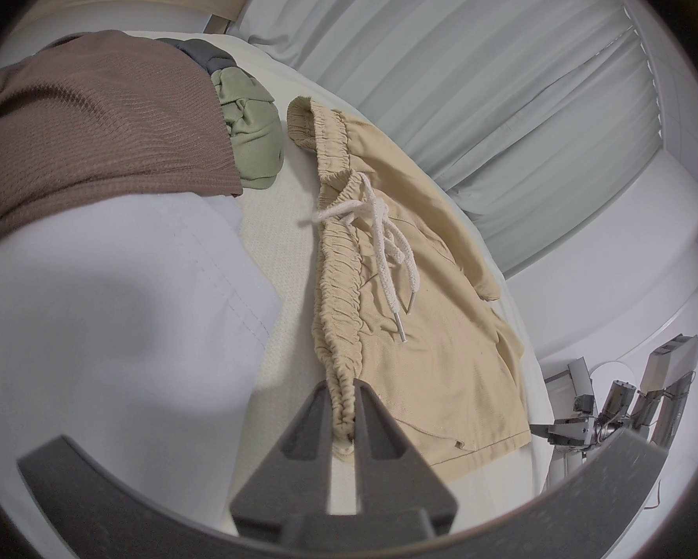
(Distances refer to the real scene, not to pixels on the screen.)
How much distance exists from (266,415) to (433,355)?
0.12 meters

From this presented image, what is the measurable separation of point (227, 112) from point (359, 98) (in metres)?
1.06

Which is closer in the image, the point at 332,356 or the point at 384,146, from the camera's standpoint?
the point at 332,356

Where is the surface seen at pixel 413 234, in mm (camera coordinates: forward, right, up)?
(190, 62, 43)

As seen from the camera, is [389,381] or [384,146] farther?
[384,146]

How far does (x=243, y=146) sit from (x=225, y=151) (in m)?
0.02

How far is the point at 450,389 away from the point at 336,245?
140 mm

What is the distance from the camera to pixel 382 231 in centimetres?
13.0

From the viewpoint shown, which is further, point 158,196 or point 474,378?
point 474,378

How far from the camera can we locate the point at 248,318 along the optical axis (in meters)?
0.08

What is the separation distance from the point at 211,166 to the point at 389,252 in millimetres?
122

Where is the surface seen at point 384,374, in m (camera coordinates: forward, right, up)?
(0.104, 0.019, -0.052)

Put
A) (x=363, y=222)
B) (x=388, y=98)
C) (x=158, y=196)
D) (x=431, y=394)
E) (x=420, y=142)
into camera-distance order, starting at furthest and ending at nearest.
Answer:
(x=420, y=142) → (x=388, y=98) → (x=363, y=222) → (x=431, y=394) → (x=158, y=196)

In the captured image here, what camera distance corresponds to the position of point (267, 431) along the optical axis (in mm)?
68

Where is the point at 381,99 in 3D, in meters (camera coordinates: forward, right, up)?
(0.801, 0.174, 0.894)

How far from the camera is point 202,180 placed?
2.78 inches

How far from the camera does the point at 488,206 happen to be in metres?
1.24

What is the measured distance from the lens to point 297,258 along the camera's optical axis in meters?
0.12

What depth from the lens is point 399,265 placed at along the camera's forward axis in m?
0.15

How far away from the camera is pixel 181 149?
6.2 cm

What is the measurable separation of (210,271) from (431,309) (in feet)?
0.55

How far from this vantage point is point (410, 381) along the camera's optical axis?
0.11m

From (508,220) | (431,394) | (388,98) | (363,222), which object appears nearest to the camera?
(431,394)
